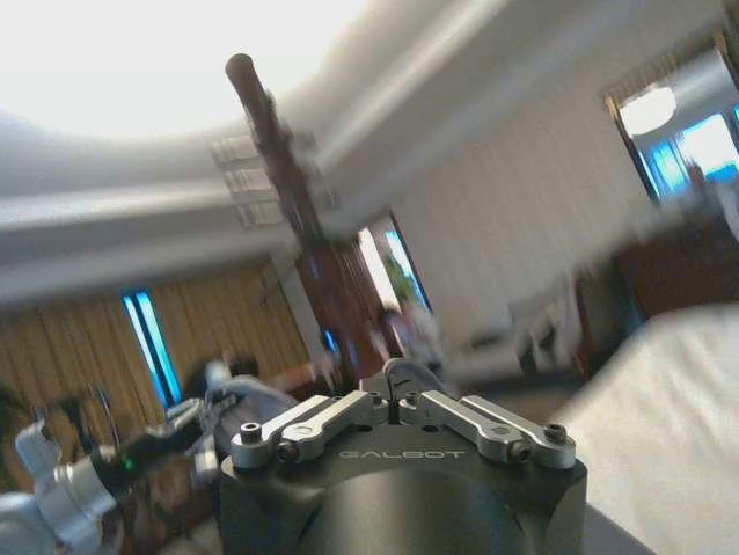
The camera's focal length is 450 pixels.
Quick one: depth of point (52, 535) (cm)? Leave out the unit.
45.4
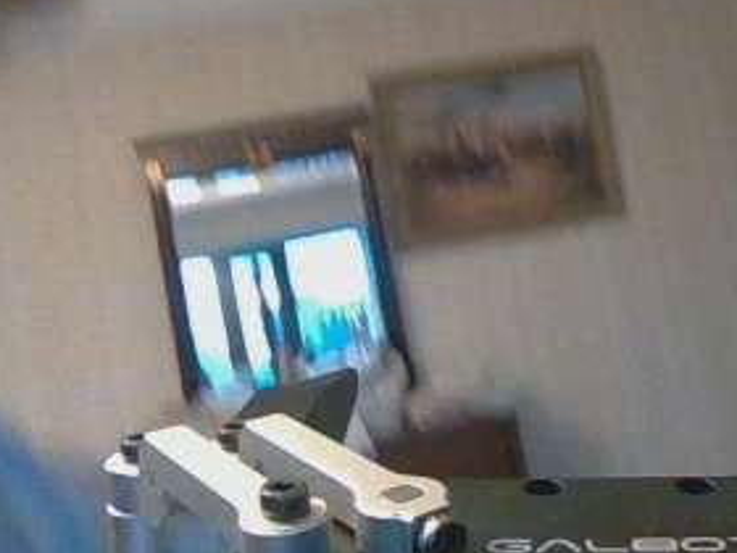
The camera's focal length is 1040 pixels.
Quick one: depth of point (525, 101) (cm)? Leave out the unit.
359.0
